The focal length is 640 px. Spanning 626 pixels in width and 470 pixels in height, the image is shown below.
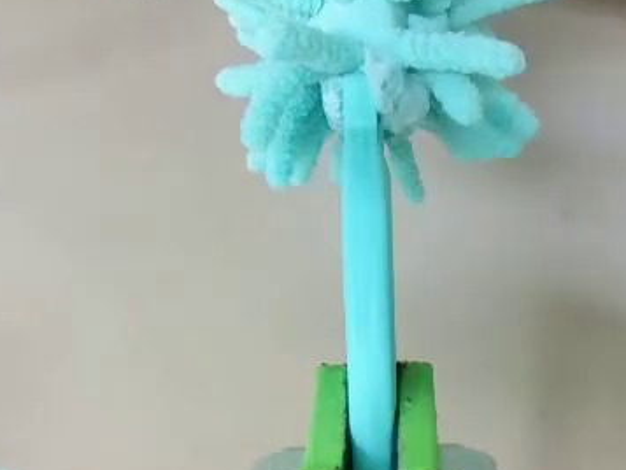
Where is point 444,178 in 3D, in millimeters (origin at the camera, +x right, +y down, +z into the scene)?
(72, -32, 341)

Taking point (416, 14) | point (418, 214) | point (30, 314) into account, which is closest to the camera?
point (416, 14)

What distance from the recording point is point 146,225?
41.0 centimetres

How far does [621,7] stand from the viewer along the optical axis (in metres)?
0.30

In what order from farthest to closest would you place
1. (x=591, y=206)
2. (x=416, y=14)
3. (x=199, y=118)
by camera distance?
1. (x=199, y=118)
2. (x=591, y=206)
3. (x=416, y=14)

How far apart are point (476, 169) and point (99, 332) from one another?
28.1 centimetres

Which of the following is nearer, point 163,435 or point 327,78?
point 327,78

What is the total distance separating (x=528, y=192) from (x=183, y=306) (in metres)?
0.23

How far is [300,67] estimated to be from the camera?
5.27 inches

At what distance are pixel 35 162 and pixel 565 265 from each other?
370mm

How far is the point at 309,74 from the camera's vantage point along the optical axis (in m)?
0.14

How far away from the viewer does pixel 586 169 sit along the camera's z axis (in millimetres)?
314

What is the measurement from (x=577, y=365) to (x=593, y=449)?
0.05 m

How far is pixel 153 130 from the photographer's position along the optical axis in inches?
15.84

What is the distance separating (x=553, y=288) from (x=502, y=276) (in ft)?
0.10

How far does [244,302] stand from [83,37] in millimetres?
222

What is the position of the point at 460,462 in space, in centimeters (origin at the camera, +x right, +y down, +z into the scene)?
(2.8, 4.3, 11.3)

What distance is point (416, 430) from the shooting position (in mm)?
117

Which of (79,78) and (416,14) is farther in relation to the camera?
(79,78)

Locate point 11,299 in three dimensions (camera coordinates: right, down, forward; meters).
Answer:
(-0.239, 0.049, 0.460)

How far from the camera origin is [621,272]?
1.023ft

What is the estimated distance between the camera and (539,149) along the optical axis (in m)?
0.32

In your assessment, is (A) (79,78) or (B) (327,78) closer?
(B) (327,78)
